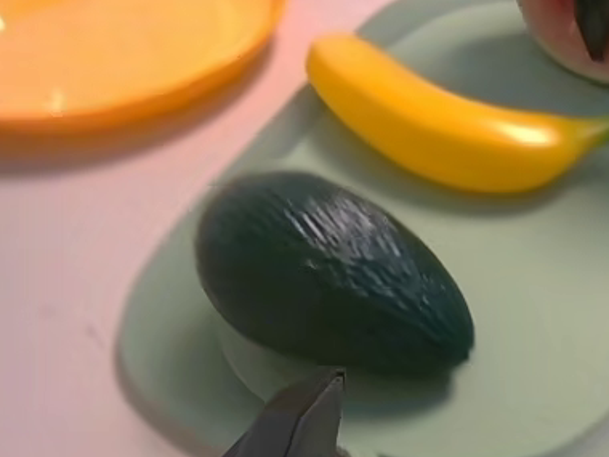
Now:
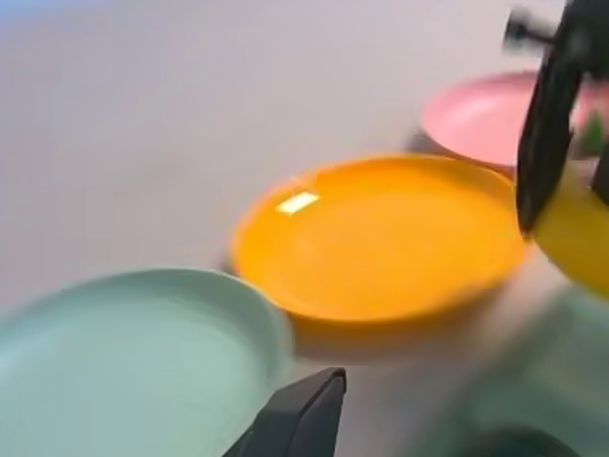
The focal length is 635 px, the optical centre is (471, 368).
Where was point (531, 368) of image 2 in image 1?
[308, 142]
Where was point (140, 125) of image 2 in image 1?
out of view
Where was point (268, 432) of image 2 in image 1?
on the gripper
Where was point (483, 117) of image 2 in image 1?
out of view
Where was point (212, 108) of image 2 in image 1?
out of view
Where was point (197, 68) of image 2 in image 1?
out of view
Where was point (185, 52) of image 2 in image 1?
out of view
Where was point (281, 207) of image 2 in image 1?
out of view
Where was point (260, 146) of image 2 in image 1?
out of view
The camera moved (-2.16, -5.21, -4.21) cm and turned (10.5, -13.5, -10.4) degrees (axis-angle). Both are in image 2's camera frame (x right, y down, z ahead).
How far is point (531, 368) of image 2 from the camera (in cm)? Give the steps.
In image 1: (308, 142)
Lens distortion: small
With the camera's turn undone = (308, 142) rotated by (-10.5, 13.5, 10.4) degrees = (495, 260)
Disparity in y = 260 - 368 = -108 px
Pixels from centre = 260 - 368 = -108 px
Depth = (focal length × move down - pixels from centre × move ahead) / disparity = (635 × (-5.21) - (-108) × (-4.21)) / (-108) = (-3308.35 - 454.68) / (-108) = -3763.03 / (-108) = 34.8 cm
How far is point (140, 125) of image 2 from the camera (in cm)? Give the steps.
In image 1: out of view, so can't triangulate
Estimated depth ≈ 60.2 cm
